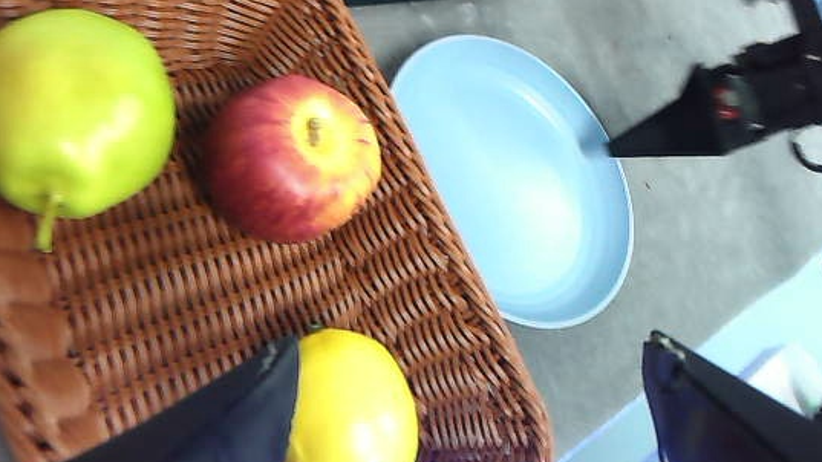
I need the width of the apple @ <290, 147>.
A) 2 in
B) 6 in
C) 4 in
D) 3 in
D)

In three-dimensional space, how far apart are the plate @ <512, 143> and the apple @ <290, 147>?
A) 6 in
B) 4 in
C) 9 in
C)

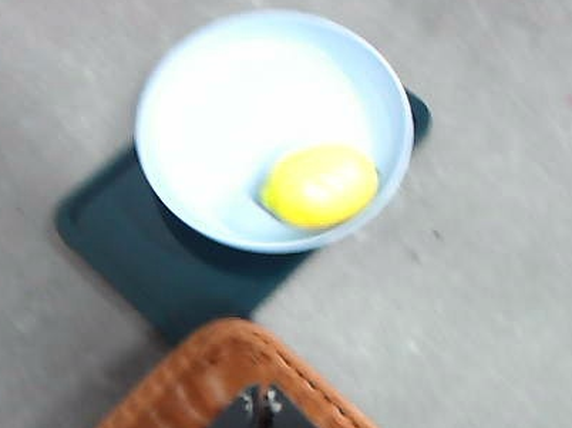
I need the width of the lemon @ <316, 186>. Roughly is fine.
2 in

